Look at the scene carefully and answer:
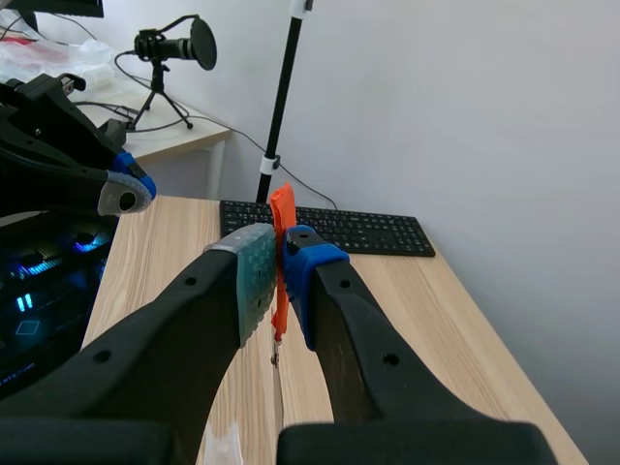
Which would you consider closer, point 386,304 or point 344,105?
point 386,304

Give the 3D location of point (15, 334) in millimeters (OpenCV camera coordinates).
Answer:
(-697, 243, 869)

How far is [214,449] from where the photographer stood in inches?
14.67

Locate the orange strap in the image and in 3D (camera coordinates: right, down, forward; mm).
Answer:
(280, 208), at (-12, -7, 125)

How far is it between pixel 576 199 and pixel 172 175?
0.93m

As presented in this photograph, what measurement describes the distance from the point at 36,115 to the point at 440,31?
65.7cm

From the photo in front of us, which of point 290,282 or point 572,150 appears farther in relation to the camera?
point 572,150

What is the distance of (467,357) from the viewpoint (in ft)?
1.82

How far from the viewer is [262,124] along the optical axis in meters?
0.91

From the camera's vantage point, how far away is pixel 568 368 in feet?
2.62

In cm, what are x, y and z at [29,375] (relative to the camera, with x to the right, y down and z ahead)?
(-66.9, 33.9, 87.4)

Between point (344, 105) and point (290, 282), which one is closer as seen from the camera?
point (290, 282)

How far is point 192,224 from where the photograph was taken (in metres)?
0.64

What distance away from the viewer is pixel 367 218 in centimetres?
76.7

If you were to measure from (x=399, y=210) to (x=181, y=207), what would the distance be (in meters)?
0.46

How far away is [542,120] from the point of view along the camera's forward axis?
0.64 m

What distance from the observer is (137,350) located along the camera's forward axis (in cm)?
6.4

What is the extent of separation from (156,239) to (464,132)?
1.903 feet
